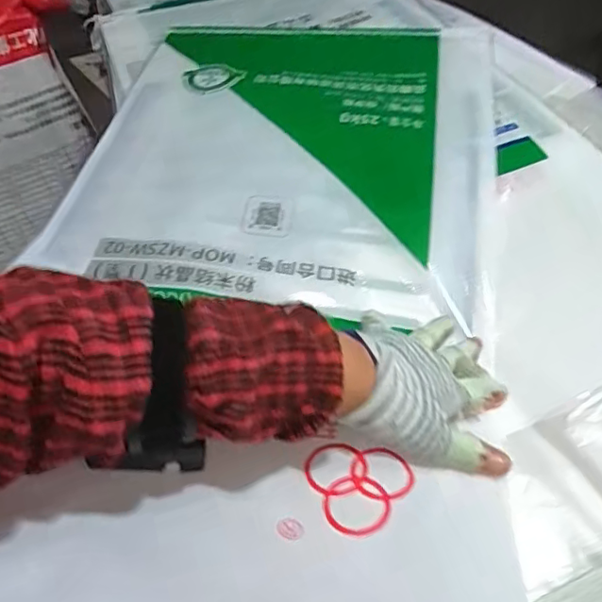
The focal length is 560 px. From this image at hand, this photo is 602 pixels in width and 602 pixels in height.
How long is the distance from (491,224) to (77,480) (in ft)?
1.354

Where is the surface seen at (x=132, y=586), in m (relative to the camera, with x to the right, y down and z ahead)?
(-0.081, 0.138, 0.270)

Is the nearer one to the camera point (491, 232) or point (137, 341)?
point (137, 341)

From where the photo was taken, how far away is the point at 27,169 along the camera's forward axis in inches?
42.05

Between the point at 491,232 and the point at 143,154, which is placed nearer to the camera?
the point at 491,232

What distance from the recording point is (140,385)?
259 mm

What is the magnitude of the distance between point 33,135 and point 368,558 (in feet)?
3.379

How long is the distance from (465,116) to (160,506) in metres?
0.493

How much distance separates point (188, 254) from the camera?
1.656ft

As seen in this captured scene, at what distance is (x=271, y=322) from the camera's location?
0.306 m

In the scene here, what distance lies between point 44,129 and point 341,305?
2.742ft

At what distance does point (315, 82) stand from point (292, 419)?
1.575ft

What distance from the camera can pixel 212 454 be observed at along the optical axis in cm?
36.2

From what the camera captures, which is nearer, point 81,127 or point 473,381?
point 473,381

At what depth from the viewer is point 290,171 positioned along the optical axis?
556 mm

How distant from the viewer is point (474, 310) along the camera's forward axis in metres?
0.486

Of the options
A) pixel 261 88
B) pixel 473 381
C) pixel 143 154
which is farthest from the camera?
pixel 261 88

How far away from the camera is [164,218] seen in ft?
1.771

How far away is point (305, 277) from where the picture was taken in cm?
50.2

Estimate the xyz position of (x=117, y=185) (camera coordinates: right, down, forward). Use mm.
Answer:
(-185, -116, 570)

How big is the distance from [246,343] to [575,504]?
256mm

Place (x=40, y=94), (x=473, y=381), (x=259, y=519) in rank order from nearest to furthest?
1. (x=259, y=519)
2. (x=473, y=381)
3. (x=40, y=94)

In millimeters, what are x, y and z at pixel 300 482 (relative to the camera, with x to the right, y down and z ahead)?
(0, 113, 347)
